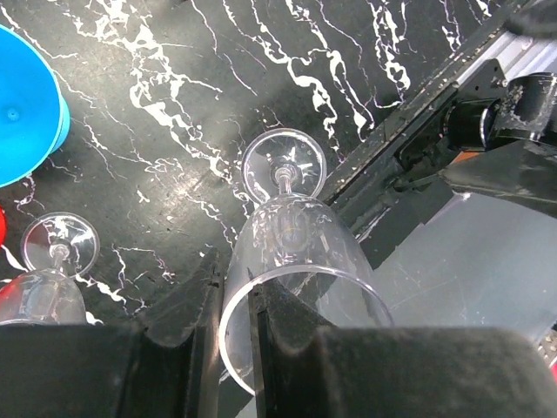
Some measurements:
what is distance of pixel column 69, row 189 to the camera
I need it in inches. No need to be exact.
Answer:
13 inches.
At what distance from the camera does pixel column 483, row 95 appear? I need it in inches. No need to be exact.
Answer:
21 inches.
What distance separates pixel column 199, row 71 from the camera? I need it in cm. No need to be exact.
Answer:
37 centimeters.
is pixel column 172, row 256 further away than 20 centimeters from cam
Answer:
Yes.
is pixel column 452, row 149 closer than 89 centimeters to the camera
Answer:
Yes.
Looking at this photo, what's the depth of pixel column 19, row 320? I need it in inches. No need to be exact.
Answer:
7 inches.
